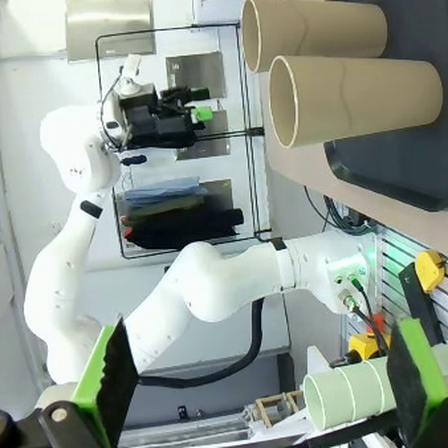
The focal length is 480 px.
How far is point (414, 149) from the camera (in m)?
0.51
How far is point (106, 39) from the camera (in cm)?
401.4
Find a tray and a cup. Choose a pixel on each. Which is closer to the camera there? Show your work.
Tray: pixel (411, 165), depth ≈ 52.5 cm
Cup: pixel (279, 25), depth ≈ 47.7 cm
Depths: 47.7 < 52.5
Closer: cup
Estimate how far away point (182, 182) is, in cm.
415.4
